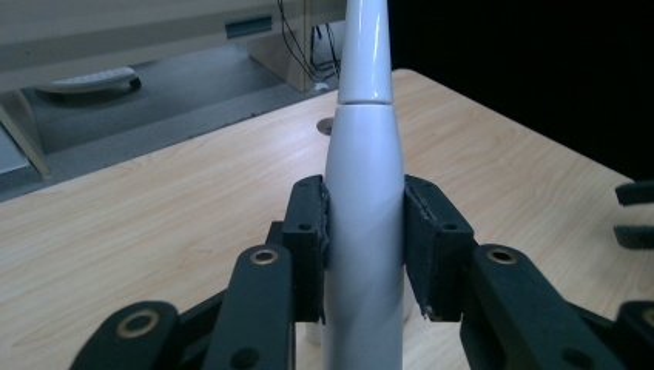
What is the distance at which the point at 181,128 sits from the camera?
1.506m

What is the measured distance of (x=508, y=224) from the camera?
1.205 ft

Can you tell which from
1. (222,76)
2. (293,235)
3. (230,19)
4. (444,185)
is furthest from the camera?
(222,76)

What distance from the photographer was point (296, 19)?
1560 mm

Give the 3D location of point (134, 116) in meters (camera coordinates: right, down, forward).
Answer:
(-0.903, -0.324, 1.562)

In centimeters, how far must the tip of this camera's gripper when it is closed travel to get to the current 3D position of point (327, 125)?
39.0

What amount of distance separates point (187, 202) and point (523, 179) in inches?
16.06

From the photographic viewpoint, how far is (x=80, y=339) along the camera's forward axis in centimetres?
25.8

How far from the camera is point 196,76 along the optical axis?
187.3cm

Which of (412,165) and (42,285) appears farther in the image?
(412,165)

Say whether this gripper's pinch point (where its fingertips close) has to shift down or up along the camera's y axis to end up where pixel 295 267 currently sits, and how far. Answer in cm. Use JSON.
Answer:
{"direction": "down", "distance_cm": 1.7}

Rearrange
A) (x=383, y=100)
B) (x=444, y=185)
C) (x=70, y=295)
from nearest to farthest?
(x=383, y=100) < (x=70, y=295) < (x=444, y=185)

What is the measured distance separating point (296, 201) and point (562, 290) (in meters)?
0.332

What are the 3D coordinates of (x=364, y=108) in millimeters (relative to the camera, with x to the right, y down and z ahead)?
(11, -22, 94)

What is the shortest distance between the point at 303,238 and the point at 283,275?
0.038ft

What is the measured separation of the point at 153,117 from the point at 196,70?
1.677 feet

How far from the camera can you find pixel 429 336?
0.274 metres

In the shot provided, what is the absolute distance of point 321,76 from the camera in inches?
71.49

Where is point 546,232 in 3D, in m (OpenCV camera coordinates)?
(0.239, 0.051, 0.362)

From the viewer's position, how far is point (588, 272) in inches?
12.87

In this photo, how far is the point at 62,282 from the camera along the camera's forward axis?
11.49 inches

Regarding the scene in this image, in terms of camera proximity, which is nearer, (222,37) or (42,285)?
(42,285)

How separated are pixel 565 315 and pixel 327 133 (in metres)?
0.436

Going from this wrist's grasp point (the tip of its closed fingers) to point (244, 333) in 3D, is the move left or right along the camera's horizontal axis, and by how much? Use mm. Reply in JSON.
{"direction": "left", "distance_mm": 22}

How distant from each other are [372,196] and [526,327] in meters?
0.049

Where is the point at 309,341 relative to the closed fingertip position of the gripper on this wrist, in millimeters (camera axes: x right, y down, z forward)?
(-24, 122, 153)
